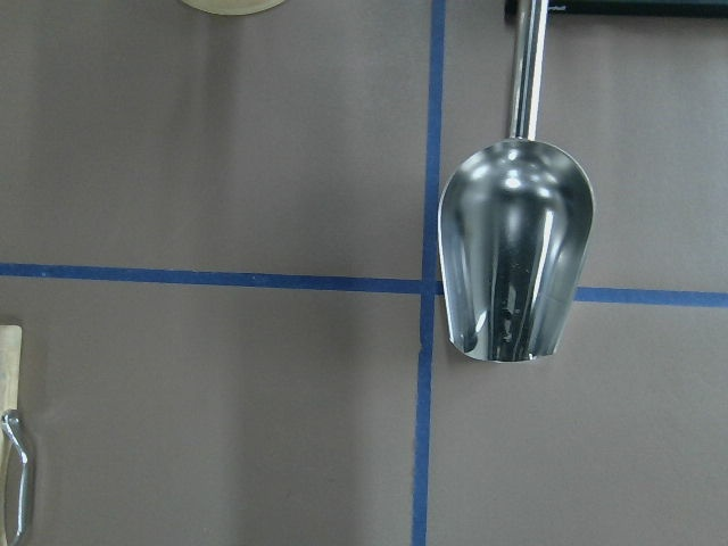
How far does the camera sit from the surface at <440, 229> (millimeters)? A rough figure will do. Digits only.
Answer:
339
The surface at <470, 271> to the surface at <403, 201>, how far (millimeters)? A rough figure will do. Digits only.
Answer:
73
What depth does the camera see the surface at <470, 271> at (millimeters)? A rough figure will do. Digits only.
Answer:
348
How far from the surface at <256, 469> is the surface at <440, 229> (millimeters)? A rough figure will do. Digits only.
Answer:
214
Q: distance between the surface at <59, 259> and the surface at <88, 142> (millimeters)? A rough figure will do. Digits only.
Answer:
92
Is the surface at <403, 201> nearer than 950 mm to the camera or not?
Answer:
Yes.
How far off is the surface at <88, 142> from whoever took this picture (millimeters)? A rough figure will do. Digits only.
Answer:
401
